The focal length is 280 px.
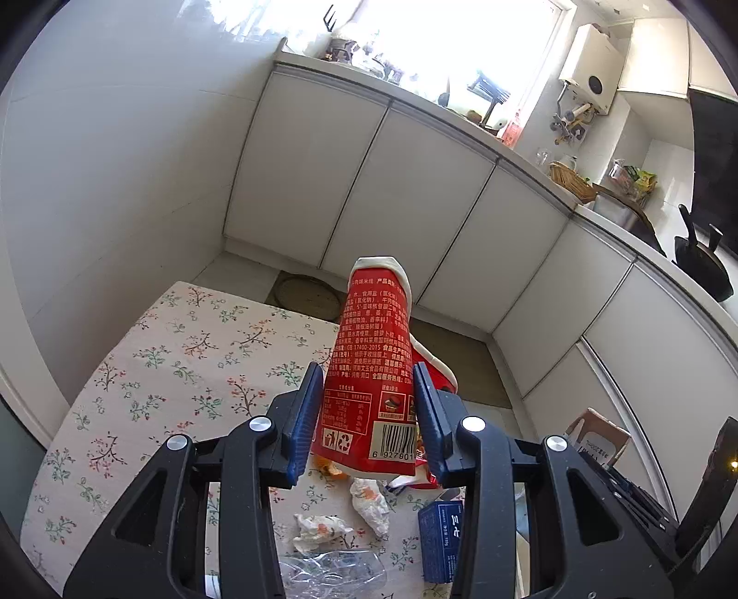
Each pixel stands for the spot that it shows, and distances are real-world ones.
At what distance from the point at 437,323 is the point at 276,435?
3.832ft

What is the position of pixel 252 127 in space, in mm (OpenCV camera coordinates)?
(-377, -565, 747)

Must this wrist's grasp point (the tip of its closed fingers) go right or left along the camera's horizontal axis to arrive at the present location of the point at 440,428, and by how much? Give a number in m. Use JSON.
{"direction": "right", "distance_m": 0.021}

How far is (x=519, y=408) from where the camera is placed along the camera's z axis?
3.003 feet

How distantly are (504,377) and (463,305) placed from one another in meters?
0.357

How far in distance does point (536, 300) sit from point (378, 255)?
65.3 cm

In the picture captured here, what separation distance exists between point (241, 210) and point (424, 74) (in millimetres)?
1142

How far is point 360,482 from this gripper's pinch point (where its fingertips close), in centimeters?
22.8

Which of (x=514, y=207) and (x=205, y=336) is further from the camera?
(x=514, y=207)

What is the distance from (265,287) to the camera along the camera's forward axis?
3.187 ft

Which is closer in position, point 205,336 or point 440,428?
point 440,428

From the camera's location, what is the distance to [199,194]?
25.72 inches

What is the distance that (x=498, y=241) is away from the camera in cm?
97.0

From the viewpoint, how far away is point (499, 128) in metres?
1.139

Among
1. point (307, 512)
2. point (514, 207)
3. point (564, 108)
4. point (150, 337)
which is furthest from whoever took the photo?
point (564, 108)

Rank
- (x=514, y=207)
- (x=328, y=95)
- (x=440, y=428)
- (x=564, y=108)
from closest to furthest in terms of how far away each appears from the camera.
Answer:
(x=440, y=428) → (x=328, y=95) → (x=514, y=207) → (x=564, y=108)

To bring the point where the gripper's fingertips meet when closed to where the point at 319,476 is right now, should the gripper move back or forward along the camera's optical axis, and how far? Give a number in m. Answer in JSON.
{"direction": "forward", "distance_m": 0.162}

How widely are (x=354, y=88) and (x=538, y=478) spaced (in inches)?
37.27

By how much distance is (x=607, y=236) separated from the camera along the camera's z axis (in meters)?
0.699

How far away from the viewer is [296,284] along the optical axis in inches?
41.19

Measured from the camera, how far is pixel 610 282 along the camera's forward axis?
25.91 inches

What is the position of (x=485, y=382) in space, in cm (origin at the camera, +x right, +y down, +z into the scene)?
(46.5, 32.2, 103.5)

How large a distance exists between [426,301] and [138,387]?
39.75 inches

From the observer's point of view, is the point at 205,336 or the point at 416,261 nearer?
the point at 205,336

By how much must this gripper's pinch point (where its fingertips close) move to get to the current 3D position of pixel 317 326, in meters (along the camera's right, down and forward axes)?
(-0.090, 0.010, 0.364)

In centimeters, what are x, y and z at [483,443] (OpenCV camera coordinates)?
(3.1, 3.8, 6.5)

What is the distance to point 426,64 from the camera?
1.075 meters
